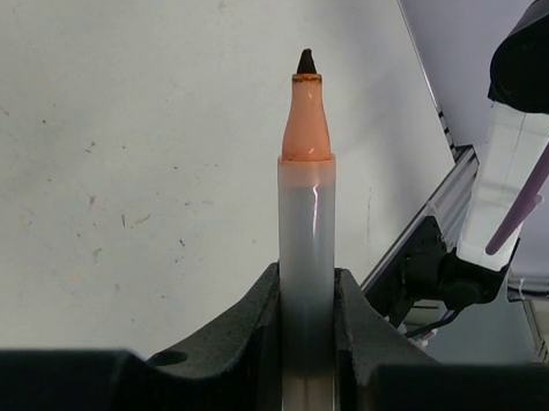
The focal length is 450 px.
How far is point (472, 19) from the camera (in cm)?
64.9
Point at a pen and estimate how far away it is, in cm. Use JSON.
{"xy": [305, 172], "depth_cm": 10.6}
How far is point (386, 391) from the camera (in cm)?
3.3
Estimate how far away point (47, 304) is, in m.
0.31
